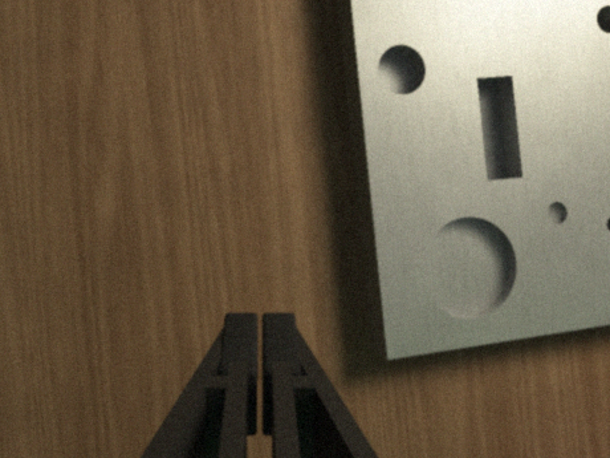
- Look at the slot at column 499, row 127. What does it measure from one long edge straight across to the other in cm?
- Roughly 2.0 cm.
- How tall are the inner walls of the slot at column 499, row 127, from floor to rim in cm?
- Roughly 1.3 cm.
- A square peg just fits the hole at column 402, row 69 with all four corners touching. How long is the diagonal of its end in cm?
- Roughly 2.5 cm.
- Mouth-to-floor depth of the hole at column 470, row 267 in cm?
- Roughly 0.7 cm.
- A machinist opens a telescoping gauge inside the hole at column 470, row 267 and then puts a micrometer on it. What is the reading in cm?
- Roughly 5.2 cm.
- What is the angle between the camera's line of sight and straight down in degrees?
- Roughly 14°.
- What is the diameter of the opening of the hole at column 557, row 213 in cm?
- Roughly 1.2 cm.
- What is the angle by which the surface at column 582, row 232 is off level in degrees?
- Roughly 0°.
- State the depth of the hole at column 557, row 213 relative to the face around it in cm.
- Roughly 0.4 cm.
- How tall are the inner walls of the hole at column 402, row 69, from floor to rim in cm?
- Roughly 1.1 cm.
